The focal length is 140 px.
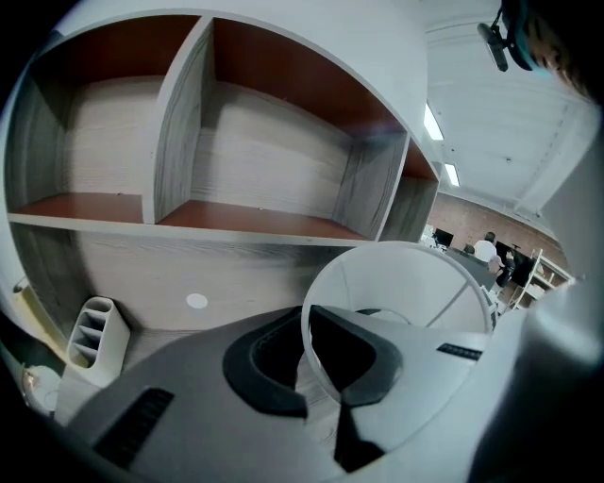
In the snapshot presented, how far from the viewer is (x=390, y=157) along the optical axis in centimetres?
21.3

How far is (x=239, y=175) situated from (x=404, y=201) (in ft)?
1.596

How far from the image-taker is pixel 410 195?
39.3 centimetres

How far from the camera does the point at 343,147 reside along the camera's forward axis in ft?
0.926

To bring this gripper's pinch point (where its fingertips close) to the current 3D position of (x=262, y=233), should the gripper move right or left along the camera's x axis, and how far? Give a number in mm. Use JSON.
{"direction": "left", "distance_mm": 49}

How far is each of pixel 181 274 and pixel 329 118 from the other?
0.420 meters

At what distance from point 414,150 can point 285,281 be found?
424 mm

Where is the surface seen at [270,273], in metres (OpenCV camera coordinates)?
(-0.079, 0.083, 0.322)

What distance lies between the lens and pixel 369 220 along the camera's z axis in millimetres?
252

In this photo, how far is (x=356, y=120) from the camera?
0.205 metres

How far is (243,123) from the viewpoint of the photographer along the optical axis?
0.595 ft

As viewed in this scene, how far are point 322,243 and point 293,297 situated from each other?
0.909 ft

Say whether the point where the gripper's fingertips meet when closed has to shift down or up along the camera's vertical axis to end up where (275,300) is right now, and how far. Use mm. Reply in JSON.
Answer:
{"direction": "down", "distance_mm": 118}

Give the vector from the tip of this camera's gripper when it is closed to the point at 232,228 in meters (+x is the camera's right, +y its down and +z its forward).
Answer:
(-0.077, -0.062, 0.019)

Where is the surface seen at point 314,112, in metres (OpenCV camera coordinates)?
(0.020, -0.236, 0.216)

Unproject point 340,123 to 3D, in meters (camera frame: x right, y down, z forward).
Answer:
(0.071, -0.228, 0.232)

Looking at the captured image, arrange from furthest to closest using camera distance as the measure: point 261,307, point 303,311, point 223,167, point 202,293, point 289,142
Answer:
point 261,307 > point 202,293 > point 289,142 > point 223,167 > point 303,311

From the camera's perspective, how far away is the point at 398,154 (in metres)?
0.198

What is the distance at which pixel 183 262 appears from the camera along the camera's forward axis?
0.219 metres

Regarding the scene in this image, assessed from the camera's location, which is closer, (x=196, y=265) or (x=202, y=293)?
(x=196, y=265)

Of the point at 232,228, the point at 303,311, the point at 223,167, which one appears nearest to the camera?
the point at 303,311

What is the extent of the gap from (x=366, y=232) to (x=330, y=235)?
0.099 metres

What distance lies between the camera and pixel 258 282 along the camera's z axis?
31.7 centimetres

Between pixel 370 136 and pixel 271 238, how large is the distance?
0.293 metres

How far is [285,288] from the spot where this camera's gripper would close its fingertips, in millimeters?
272

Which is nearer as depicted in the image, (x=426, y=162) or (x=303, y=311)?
(x=303, y=311)

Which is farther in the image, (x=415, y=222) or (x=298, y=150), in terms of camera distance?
(x=415, y=222)
